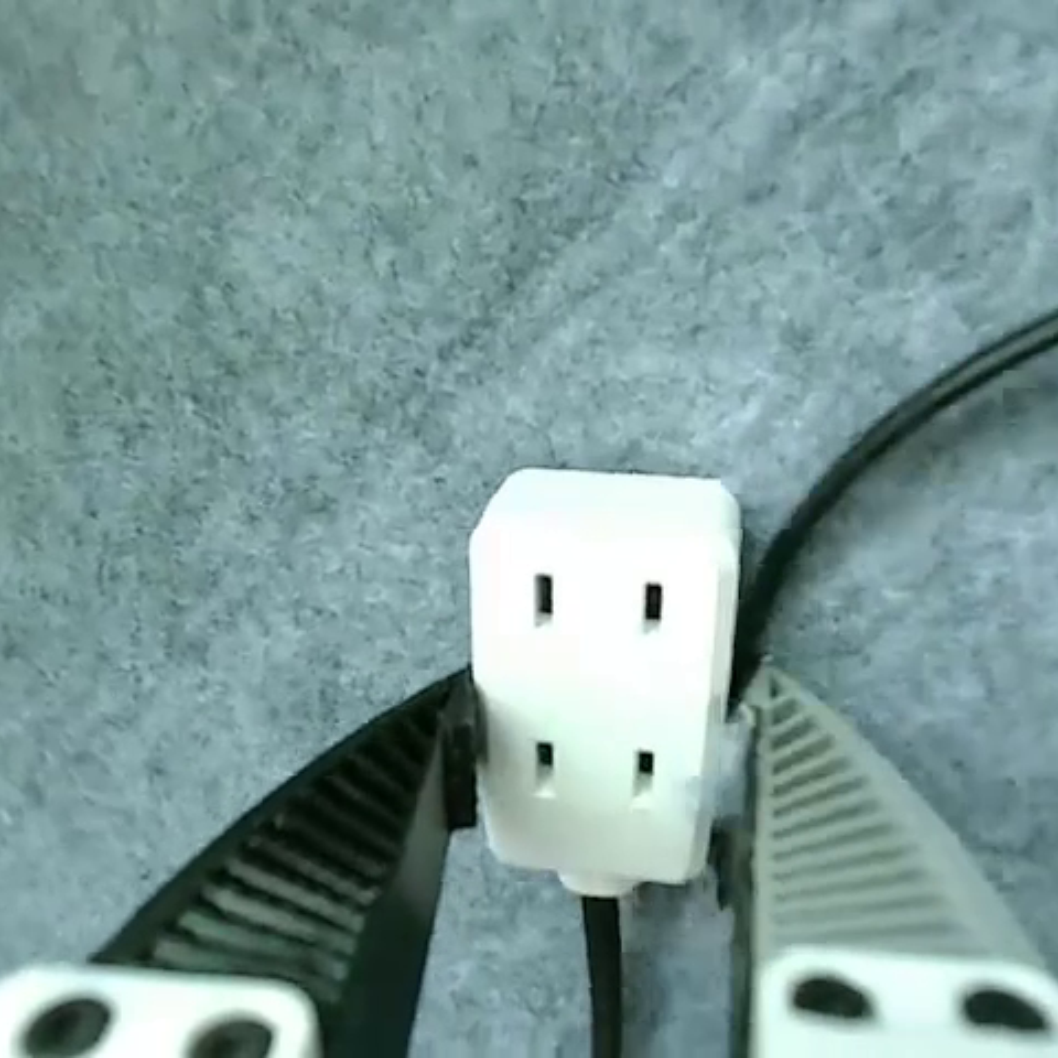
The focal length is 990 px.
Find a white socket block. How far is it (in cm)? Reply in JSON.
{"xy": [605, 574], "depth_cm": 10.8}
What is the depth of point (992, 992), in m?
0.073
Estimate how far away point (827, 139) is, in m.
0.102
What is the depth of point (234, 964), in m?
0.079
